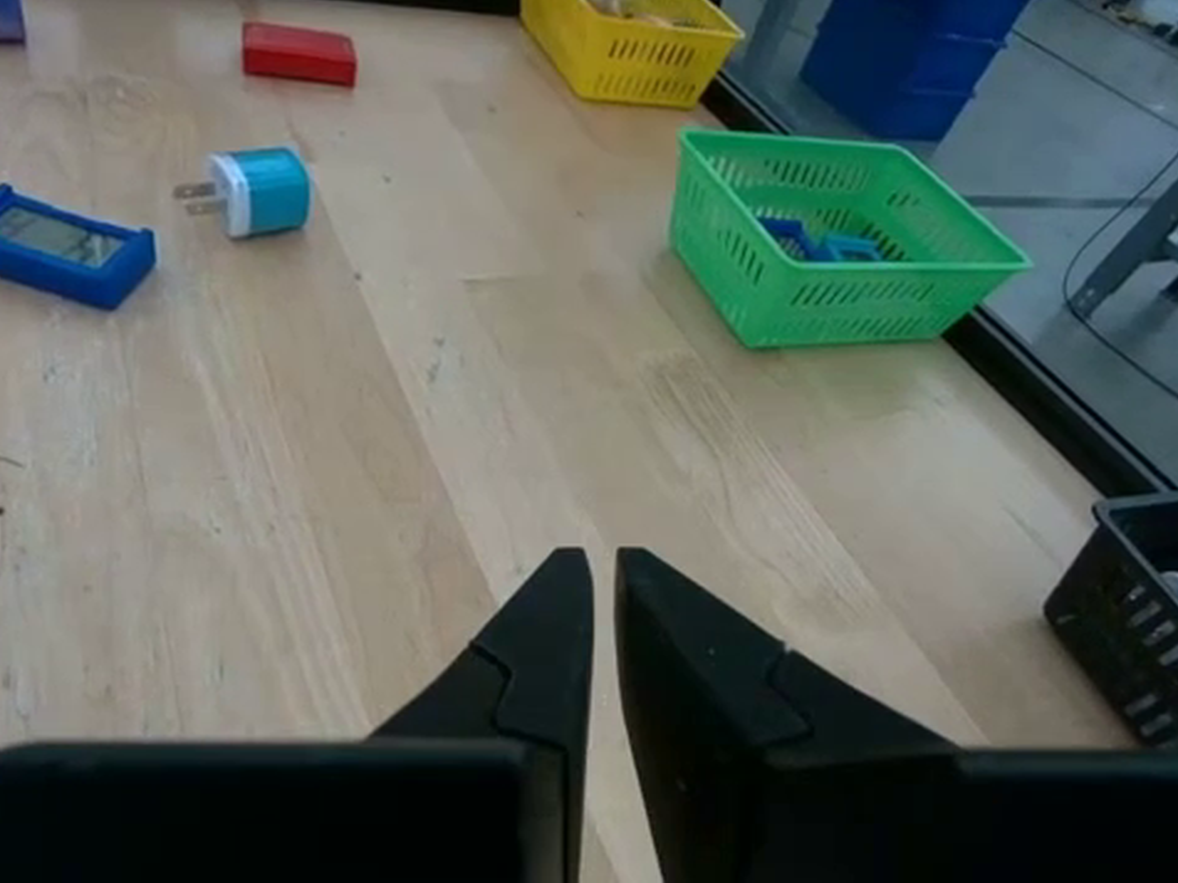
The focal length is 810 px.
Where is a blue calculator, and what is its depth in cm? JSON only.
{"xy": [63, 253], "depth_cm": 29.3}
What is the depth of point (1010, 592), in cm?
30.8
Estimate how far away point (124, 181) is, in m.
0.353
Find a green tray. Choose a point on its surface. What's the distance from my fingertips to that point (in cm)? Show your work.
Where the fingertips would meet: at (598, 580), depth ≈ 10.9 cm
Green tray: at (855, 189), depth ≈ 44.9 cm
Forward = object depth − fingertip depth = 44.9 − 10.9 = 34.0 cm
Right of the fingertips ≈ 17.7 cm
Down from the fingertips ≈ -16.1 cm
Distance = √(forward² + right² + down²) = √(34.0² + 17.7² + (-16.1)²) = 41.6 cm
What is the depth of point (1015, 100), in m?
3.513
